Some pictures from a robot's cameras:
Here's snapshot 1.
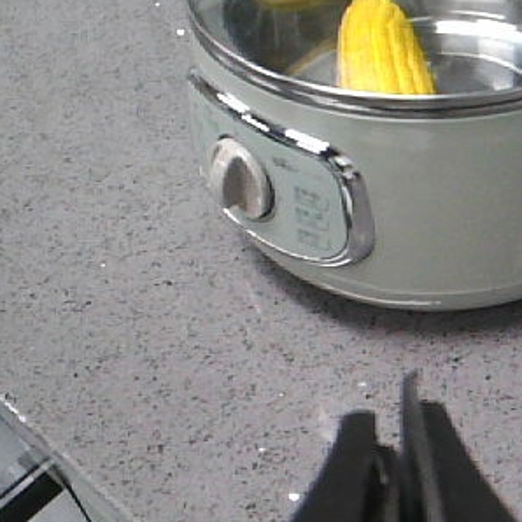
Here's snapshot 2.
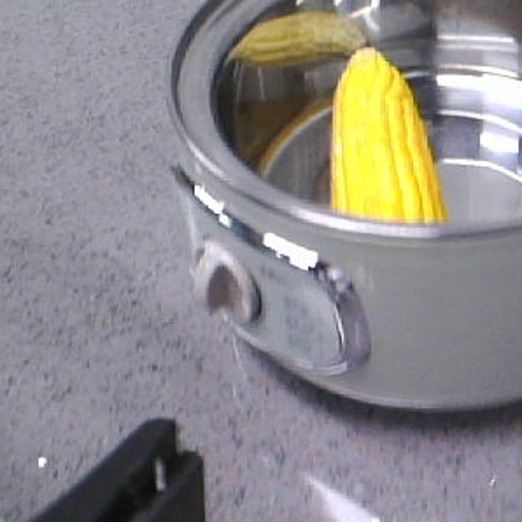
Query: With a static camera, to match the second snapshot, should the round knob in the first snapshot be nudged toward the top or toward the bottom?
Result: Toward the bottom
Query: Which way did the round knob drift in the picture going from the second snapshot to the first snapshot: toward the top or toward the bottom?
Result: Toward the top
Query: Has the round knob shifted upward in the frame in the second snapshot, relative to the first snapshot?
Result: No
